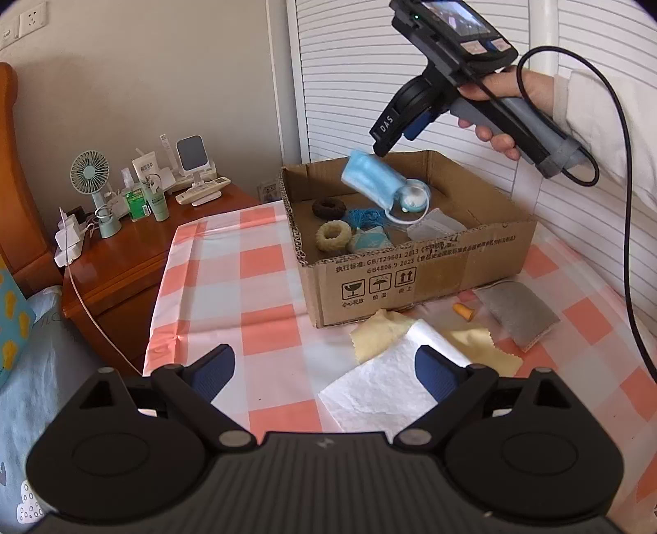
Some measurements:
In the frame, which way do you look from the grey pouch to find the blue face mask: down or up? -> Up
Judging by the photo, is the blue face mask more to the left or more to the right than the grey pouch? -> Left
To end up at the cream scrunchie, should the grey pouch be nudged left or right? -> Left
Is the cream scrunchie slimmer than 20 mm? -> No
